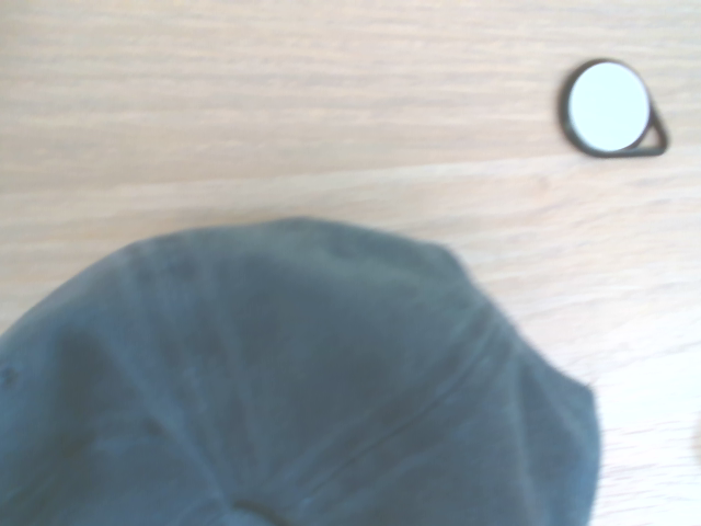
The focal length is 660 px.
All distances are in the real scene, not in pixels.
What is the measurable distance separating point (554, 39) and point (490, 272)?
0.275 feet

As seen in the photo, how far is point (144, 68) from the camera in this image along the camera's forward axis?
0.665 feet

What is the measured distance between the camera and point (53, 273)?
19.7 centimetres

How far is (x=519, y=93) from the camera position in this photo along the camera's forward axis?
0.751 feet

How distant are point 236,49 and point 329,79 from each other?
30 millimetres

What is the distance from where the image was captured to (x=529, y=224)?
0.754 ft

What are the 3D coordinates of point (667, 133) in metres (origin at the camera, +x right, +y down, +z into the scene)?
(0.113, -0.045, 0.241)

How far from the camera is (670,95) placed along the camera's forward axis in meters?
0.24

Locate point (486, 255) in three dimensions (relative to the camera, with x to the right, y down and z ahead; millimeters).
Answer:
(46, -1, 226)

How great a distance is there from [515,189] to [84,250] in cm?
14.0

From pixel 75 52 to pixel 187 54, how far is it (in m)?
0.03

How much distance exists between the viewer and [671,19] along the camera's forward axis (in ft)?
0.80

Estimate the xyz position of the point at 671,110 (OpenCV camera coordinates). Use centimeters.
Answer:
(11.6, -5.3, 24.2)

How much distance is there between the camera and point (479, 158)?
0.23 meters

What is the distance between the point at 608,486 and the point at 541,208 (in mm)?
100

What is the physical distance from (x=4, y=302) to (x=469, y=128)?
0.506 ft

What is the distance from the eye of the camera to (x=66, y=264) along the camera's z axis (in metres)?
0.20

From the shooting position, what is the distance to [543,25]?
23.1 centimetres
